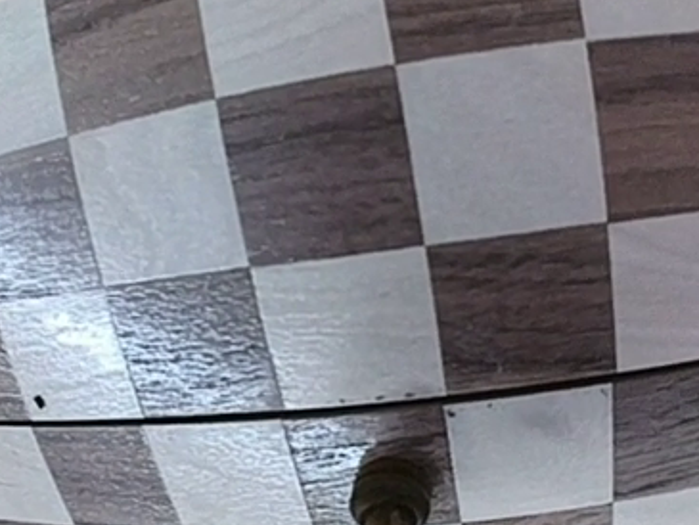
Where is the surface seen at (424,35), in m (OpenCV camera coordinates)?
(0.011, -0.035, 0.097)

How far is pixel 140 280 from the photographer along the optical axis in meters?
0.12

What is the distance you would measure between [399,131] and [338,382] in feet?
0.15

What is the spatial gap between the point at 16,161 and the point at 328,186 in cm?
6.3

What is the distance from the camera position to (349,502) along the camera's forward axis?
11.6 centimetres

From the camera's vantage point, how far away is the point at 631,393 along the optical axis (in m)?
0.11

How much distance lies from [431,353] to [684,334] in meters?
0.04

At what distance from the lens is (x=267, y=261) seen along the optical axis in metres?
0.11

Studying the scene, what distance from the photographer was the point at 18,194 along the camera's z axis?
0.12m

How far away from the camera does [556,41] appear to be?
0.309ft

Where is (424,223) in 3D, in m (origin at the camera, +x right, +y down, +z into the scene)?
(0.012, -0.006, 0.106)

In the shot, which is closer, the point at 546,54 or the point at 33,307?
the point at 546,54

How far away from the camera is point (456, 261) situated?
107mm

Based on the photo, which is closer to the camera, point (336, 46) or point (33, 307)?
point (336, 46)

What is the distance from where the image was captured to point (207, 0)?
0.331ft

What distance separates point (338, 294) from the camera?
4.40 inches

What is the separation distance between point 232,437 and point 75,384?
3.6 centimetres

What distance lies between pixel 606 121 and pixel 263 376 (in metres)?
0.07

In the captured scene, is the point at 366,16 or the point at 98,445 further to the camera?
the point at 98,445

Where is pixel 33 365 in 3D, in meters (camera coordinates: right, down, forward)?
(-0.068, 0.022, 0.127)

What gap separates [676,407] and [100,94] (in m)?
0.12
